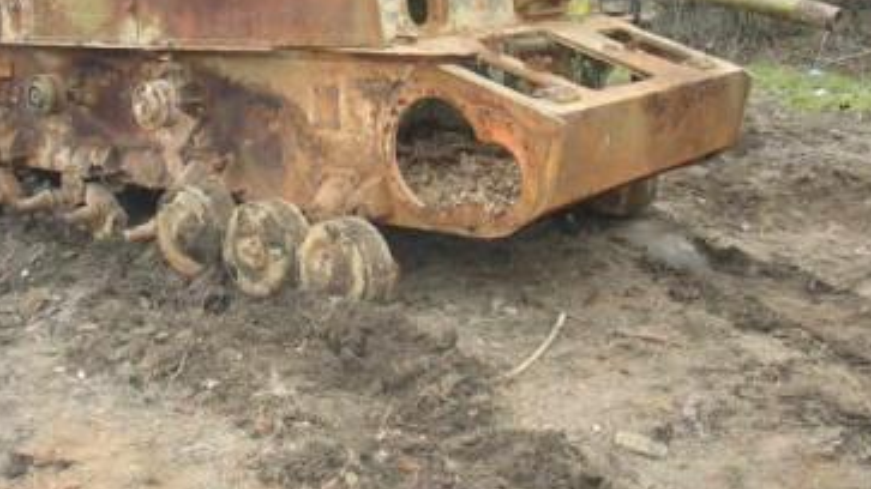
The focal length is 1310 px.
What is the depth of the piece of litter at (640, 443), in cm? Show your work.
Edge pixels: (613, 436), (667, 454)
Physical size ≈ 18.7 cm
Size in the image = sqrt((667 - 613)^2 + (454 - 436)^2) = 57 px
Distance from the camera = focal length * physical size / size in the image = 1310 * 18.7 / 57 = 429.8 cm
